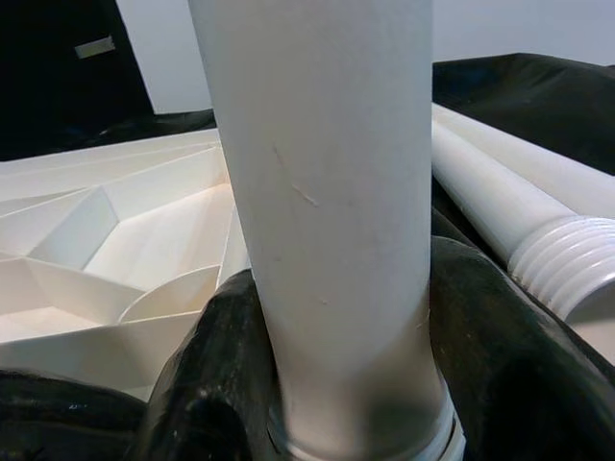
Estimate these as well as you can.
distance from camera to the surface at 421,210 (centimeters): 6.3
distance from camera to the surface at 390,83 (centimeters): 5.4
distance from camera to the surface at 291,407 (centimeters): 7.9
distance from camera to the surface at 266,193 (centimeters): 6.0
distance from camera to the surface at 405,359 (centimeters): 7.1
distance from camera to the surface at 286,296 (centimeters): 6.6
